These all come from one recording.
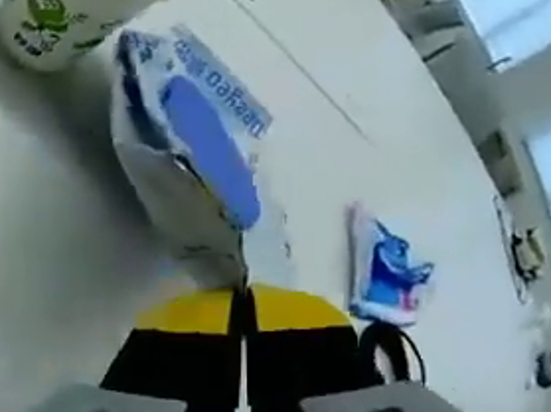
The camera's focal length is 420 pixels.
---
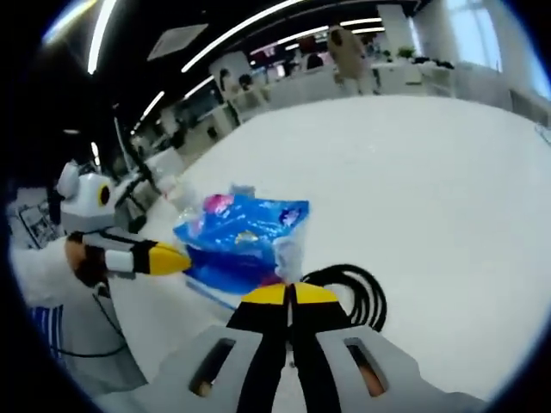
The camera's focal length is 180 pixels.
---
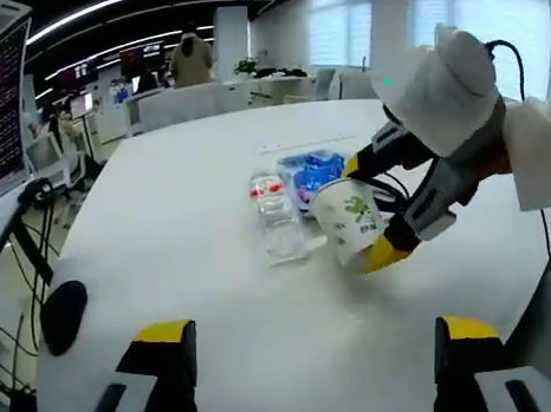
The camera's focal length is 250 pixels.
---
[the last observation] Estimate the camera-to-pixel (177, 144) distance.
~72.7 cm.

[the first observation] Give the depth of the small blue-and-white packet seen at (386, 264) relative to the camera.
~37.3 cm.

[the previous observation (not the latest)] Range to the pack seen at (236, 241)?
~14.4 cm.

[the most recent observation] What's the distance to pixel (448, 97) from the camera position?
~9.6 cm.

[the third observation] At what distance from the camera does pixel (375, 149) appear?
~22.6 cm.

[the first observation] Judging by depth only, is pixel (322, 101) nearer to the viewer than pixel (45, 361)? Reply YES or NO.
NO.

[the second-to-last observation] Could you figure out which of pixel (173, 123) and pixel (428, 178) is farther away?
Pixel (173, 123).

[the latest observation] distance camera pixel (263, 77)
~334.6 cm.

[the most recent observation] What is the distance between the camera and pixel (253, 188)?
~33.2 cm.

